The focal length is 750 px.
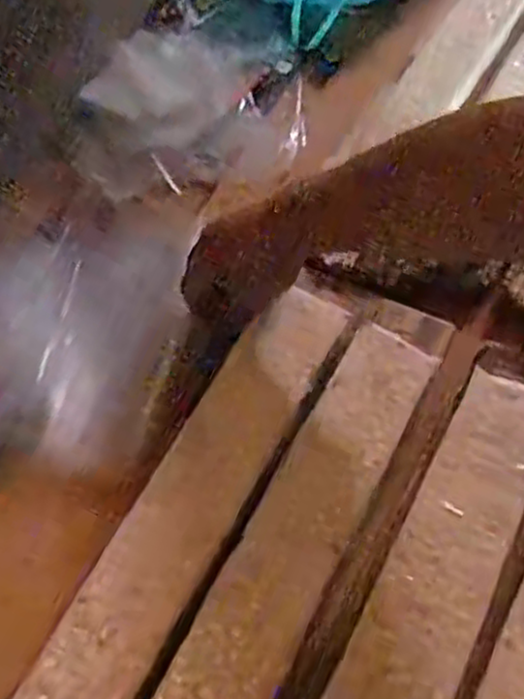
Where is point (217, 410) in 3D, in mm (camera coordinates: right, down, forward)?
(-32, 42, 557)

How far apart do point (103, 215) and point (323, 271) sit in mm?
234

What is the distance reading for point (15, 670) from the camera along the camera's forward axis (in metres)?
0.56

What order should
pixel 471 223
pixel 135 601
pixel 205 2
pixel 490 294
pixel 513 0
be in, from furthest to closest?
pixel 205 2
pixel 513 0
pixel 490 294
pixel 135 601
pixel 471 223

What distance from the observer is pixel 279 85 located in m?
0.76

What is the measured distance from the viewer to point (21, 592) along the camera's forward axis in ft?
1.89

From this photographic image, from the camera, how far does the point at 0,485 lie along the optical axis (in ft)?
1.98

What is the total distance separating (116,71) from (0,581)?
0.48 m

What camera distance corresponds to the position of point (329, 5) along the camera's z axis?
2.693 ft

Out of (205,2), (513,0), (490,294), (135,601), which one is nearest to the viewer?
(135,601)

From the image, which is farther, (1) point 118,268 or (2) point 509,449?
(1) point 118,268

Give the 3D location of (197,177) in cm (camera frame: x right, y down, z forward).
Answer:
(-6.5, -17.3, 74.5)

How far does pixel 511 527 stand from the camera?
48.2 centimetres

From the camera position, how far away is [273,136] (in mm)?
755

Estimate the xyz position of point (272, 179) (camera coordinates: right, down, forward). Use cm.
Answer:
(1.1, -17.6, 76.0)

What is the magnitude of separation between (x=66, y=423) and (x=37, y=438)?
2.29 inches

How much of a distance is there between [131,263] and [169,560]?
1.020 feet

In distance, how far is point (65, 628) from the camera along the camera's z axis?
1.645 ft

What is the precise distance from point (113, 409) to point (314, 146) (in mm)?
349

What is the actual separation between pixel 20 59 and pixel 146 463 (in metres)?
0.43

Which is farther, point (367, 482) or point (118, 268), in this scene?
point (118, 268)

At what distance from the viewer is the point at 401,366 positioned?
556 mm

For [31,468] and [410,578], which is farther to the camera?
[31,468]
